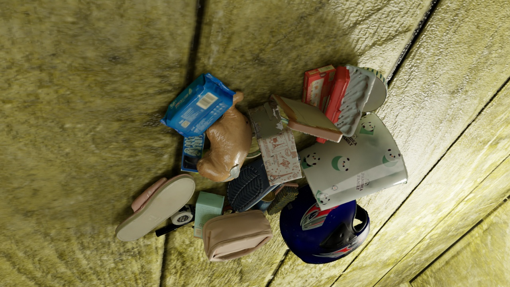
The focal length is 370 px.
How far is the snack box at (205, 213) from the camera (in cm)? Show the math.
Edge pixels: (210, 192), (201, 238)
Real size parallel to the image plane ≈ 13.9 cm
Size in the image = √((210 - 201)² + (238 - 192)²) = 47 px
Distance = focal length × real size / size in the image = 370 × 13.9 / 47 = 109.4 cm
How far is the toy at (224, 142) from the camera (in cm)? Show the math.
Edge pixels: (240, 91), (216, 182)
Real size parallel to the image plane ≈ 22.4 cm
Size in the image = √((240 - 216)² + (182 - 91)²) = 94 px
Distance = focal length × real size / size in the image = 370 × 22.4 / 94 = 88.2 cm
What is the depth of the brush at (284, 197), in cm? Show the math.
Edge pixels: (266, 210), (298, 184)
Real size parallel to the image plane ≈ 13.3 cm
Size in the image = √((298 - 266)² + (210 - 184)²) = 41 px
Distance = focal length × real size / size in the image = 370 × 13.3 / 41 = 120.0 cm
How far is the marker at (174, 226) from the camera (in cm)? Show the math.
Edge pixels: (155, 234), (194, 217)
Real size parallel to the image plane ≈ 13.1 cm
Size in the image = √((194 - 155)² + (234 - 217)²) = 43 px
Distance = focal length × real size / size in the image = 370 × 13.1 / 43 = 112.7 cm
